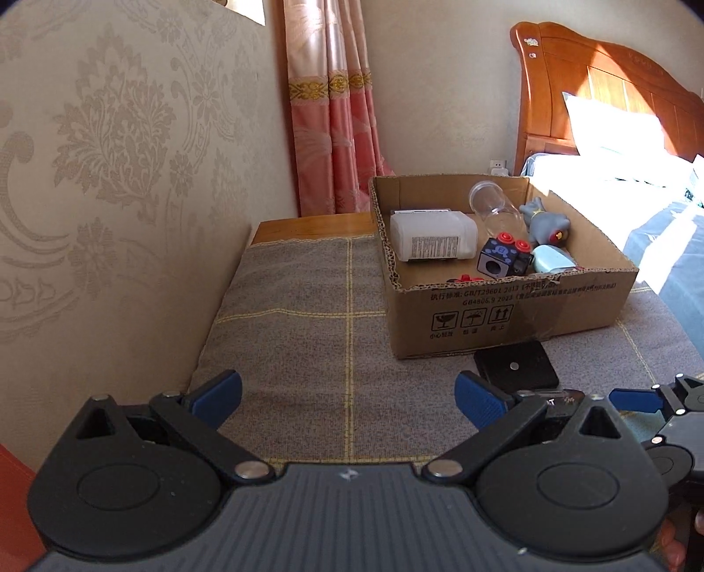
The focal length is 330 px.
Prompt: Could you check which is nearer to the camera, the spot at (182, 371) or the spot at (156, 158)?
Response: the spot at (156, 158)

Prompt: Now determine: the spot at (323, 64) or the spot at (463, 125), which is farther from the camera?
Response: the spot at (463, 125)

Prompt: depth from camera for the spot at (97, 242)
I need it in cm.
Response: 16.0 cm

